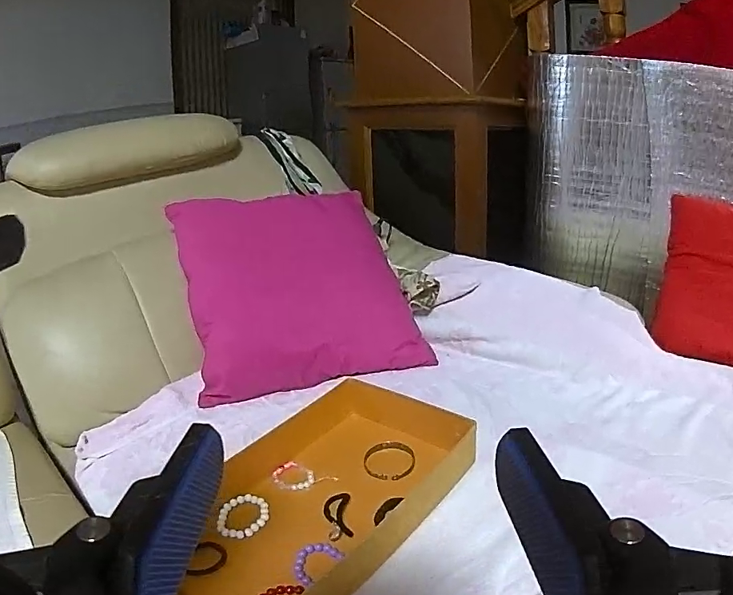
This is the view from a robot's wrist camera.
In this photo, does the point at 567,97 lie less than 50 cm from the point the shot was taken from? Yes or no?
No

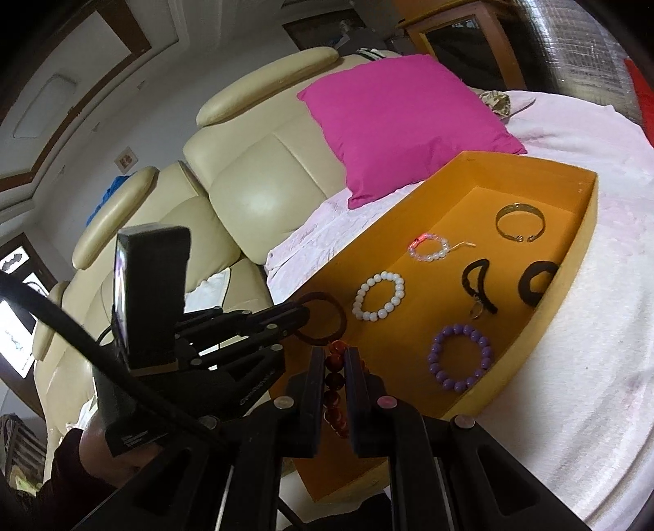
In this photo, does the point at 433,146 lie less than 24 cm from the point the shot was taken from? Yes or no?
No

